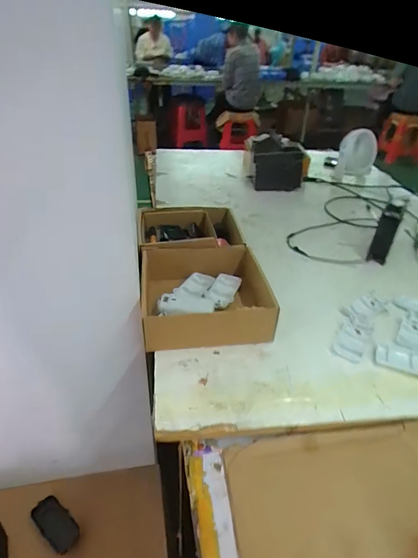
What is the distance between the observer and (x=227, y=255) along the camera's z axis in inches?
27.22

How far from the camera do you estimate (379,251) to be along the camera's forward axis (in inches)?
30.08

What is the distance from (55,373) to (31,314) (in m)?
0.14

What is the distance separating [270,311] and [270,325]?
0.085 feet

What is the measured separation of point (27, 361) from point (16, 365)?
19mm

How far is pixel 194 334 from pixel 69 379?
278 millimetres

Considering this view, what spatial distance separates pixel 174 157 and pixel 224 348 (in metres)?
0.86

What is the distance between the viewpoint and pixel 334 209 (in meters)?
1.01

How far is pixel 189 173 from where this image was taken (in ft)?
4.13

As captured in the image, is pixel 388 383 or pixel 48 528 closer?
pixel 388 383

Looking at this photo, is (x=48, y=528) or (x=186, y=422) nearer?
(x=186, y=422)

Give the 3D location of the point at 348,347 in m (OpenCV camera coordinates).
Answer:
(0.219, 0.107, 0.575)

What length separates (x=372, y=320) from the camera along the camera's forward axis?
0.62 m

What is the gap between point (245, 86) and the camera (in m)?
2.62

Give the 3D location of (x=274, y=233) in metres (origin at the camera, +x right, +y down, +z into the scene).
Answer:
(0.158, -0.110, 0.880)

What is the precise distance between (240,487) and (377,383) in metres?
0.24

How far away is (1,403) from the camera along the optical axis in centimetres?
65.9

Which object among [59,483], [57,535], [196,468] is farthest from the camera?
[59,483]

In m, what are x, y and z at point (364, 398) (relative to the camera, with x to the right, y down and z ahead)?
(0.212, 0.162, 0.498)

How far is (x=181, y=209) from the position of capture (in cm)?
81.2

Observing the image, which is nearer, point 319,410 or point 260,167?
point 319,410

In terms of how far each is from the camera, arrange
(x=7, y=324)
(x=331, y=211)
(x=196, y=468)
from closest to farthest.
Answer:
(x=196, y=468)
(x=7, y=324)
(x=331, y=211)

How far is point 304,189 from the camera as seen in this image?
3.570ft
